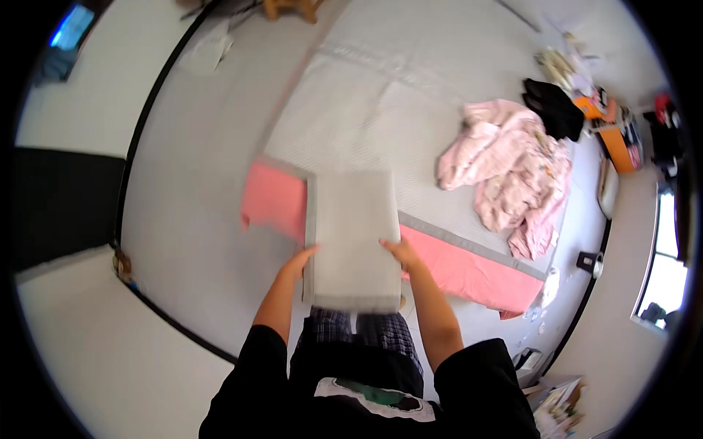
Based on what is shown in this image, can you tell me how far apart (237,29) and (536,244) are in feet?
7.28

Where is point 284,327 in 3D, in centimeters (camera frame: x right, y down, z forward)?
(-14.0, 24.4, 41.5)

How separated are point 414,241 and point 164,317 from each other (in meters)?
1.78

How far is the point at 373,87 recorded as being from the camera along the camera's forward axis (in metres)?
0.71

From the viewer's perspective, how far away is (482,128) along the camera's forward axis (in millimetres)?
686

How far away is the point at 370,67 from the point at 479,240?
77.5cm

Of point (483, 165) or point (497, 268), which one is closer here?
point (483, 165)

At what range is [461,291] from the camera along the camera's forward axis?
80.5cm

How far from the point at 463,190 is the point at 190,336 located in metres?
1.83

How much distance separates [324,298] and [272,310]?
0.15m

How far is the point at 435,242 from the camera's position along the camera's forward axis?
76.1 centimetres

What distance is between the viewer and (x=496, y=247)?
30.28 inches

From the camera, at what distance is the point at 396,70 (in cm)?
73.3

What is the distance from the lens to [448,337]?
13.09 inches

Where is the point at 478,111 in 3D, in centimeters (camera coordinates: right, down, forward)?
(48.6, -37.9, 69.2)

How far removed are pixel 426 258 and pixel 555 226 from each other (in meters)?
0.76

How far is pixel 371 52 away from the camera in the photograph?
690 millimetres

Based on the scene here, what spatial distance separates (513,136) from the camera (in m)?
0.70

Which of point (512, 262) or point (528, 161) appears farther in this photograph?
point (512, 262)

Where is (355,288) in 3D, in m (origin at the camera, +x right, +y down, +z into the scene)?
(0.012, 0.185, 0.519)
